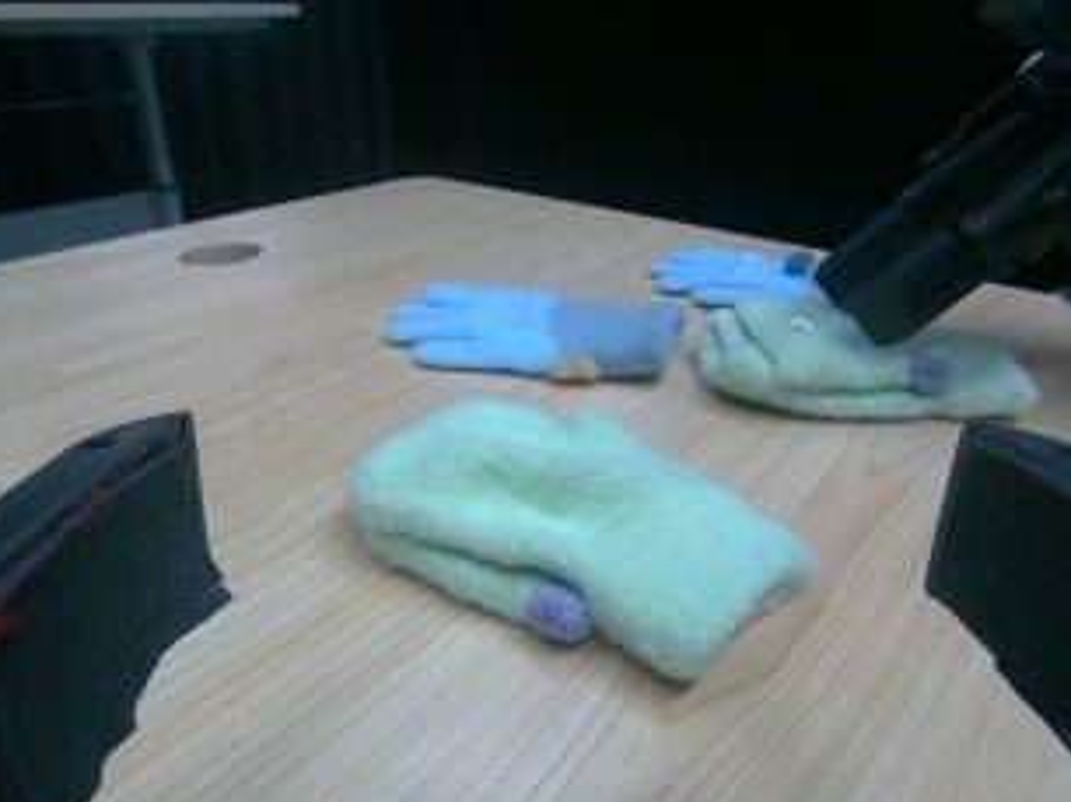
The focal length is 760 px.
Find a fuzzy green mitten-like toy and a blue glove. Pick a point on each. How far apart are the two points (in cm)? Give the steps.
Fuzzy green mitten-like toy: at (519, 502), depth ≈ 19.7 cm
Blue glove: at (477, 327), depth ≈ 33.1 cm
Offset across the image ≈ 6.3 cm
Depth offset = 33.1 − 19.7 = 13.4 cm
Straight-line distance = √(offset across the image² + depth offset²) = √(6.3² + 13.4²) = 14.8 cm
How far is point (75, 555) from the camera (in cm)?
7.0
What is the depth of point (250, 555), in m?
0.21
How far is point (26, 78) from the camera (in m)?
1.55
